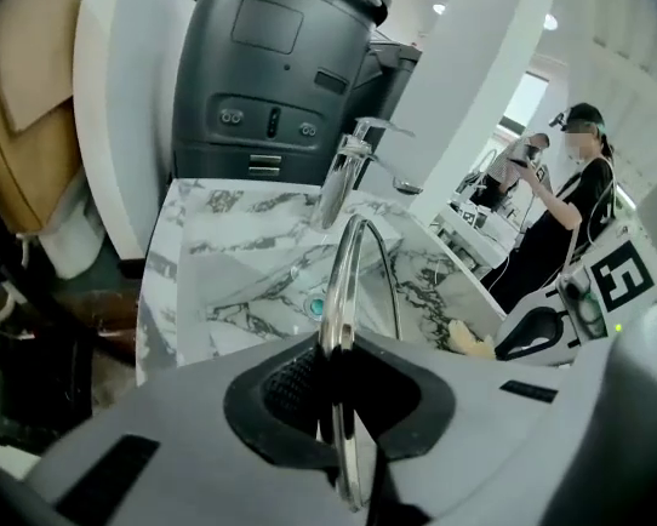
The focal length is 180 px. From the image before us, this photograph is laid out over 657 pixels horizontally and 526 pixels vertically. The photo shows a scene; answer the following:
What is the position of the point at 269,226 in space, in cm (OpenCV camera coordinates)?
(-8.8, -5.4, 26.2)

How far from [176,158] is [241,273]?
0.498 m

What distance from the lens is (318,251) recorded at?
0.284 metres

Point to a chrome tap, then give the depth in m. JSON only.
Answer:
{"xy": [349, 165], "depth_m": 0.216}

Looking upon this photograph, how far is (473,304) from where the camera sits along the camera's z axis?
0.917ft

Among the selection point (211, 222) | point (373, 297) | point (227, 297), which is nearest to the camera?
point (211, 222)

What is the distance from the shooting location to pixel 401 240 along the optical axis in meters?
0.389

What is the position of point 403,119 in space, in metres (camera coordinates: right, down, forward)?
(0.238, -0.450, 0.452)

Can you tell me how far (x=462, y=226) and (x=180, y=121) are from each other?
3.218 ft

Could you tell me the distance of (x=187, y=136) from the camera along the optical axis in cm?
36.3

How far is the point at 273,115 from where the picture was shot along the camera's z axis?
1.342ft

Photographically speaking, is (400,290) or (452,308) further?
(400,290)

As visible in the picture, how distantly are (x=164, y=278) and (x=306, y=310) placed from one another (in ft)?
0.813

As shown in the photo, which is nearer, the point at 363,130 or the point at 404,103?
the point at 363,130

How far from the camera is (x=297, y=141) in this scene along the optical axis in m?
0.503

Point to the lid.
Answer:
(344, 281)

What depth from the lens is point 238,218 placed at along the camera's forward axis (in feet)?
0.816

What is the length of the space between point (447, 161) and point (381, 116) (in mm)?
473

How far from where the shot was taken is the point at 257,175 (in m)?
0.528
